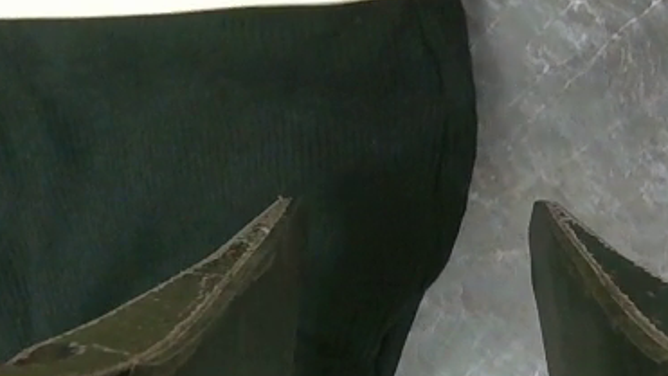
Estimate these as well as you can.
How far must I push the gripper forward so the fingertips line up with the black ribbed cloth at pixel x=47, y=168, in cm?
Approximately 2.5cm.
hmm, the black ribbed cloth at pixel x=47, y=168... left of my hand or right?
Left.
